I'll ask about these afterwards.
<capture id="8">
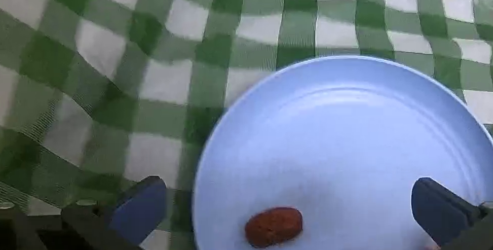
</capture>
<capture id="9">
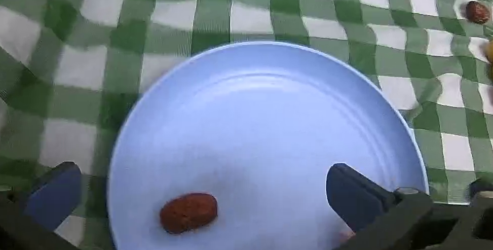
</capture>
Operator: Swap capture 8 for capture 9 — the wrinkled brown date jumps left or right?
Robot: Left
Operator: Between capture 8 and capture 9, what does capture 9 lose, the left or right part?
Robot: Left
